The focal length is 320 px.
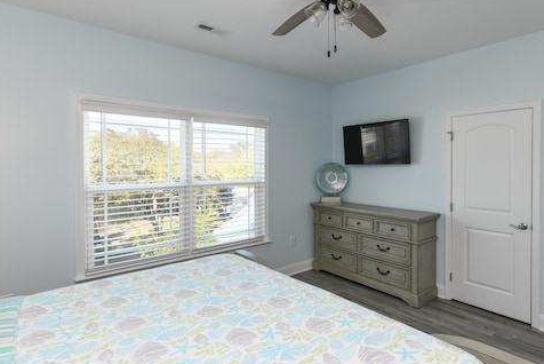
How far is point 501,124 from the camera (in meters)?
2.74

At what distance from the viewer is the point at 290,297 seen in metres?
1.70

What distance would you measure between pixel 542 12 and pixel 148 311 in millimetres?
3259

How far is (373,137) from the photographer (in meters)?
3.73

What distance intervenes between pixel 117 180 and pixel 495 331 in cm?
353

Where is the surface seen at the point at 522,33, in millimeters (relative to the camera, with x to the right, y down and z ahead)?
(2166, -1276, 2520)

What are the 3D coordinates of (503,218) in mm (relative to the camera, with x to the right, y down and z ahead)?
(2168, 337, 2736)

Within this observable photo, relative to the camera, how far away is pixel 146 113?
3006mm

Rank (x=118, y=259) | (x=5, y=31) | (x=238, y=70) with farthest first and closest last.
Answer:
(x=238, y=70), (x=118, y=259), (x=5, y=31)

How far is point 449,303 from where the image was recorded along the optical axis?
10.1 ft

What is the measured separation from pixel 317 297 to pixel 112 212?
81.1 inches

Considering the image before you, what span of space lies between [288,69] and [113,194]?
2264mm

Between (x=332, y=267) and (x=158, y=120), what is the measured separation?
2.60 meters

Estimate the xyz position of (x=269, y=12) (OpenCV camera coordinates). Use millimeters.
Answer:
(-9, -1255, 2362)

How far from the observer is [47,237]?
265 cm

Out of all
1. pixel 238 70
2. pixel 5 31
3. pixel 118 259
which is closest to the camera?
pixel 5 31

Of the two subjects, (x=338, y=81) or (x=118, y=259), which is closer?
(x=118, y=259)

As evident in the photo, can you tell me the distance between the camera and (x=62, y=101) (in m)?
2.67

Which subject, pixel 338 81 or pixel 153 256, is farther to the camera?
pixel 338 81

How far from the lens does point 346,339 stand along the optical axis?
4.12ft

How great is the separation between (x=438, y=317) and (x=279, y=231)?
1.96 meters

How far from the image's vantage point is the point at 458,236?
3.07 meters

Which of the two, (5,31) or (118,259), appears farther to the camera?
(118,259)
